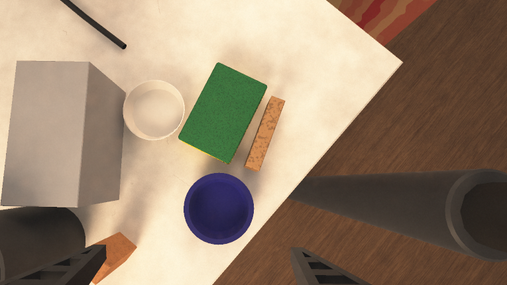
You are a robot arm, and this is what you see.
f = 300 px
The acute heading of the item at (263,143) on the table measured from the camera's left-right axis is 70°.
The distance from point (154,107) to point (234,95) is 88 millimeters.
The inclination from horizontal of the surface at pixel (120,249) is 90°.
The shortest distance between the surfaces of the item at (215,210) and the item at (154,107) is 53 millimeters.
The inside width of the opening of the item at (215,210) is 58 millimeters.
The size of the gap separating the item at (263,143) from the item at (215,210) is 14 millimeters.
